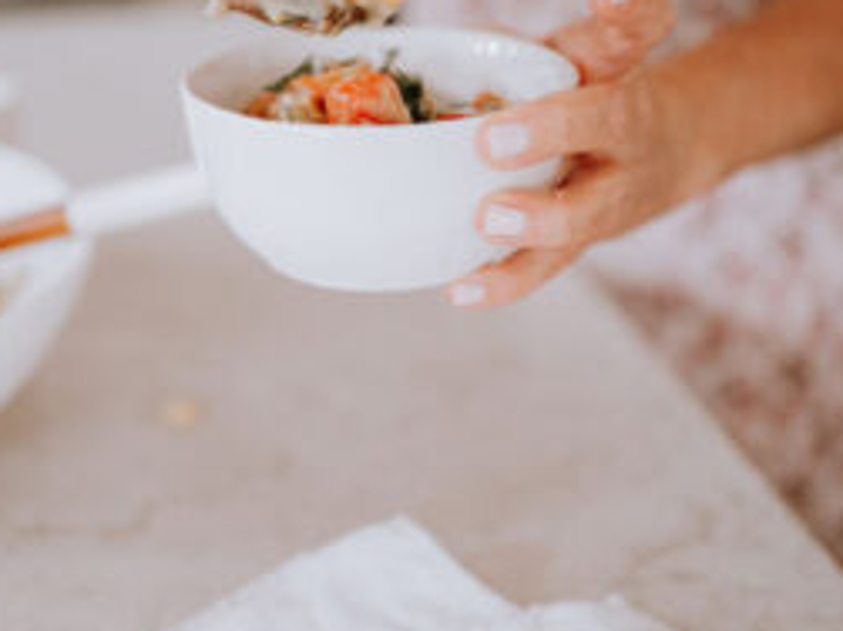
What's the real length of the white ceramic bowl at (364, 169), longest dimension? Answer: 12.4 cm.
